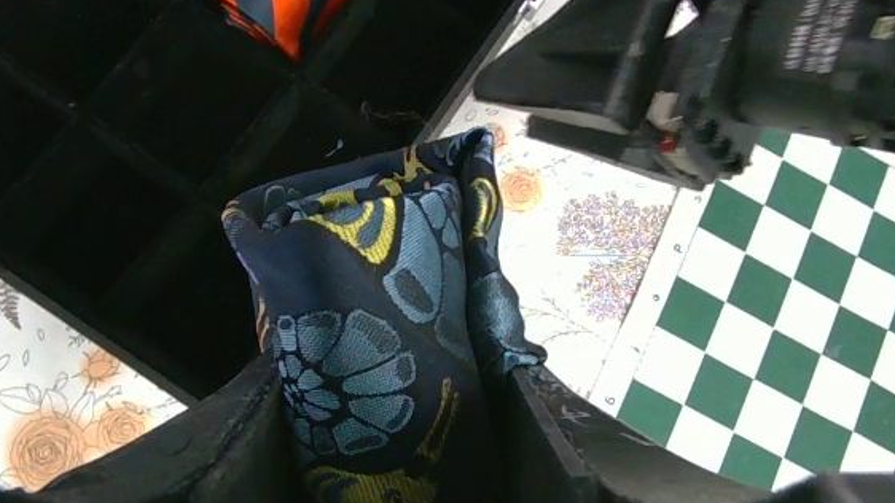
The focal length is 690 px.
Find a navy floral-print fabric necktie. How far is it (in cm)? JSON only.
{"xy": [365, 239], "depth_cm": 11.1}
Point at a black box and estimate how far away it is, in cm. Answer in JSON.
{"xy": [64, 124], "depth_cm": 35.4}
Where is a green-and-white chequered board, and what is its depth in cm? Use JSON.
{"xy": [852, 320], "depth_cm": 45.6}
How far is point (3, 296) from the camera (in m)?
0.39
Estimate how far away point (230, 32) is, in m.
0.38
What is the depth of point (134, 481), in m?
0.07
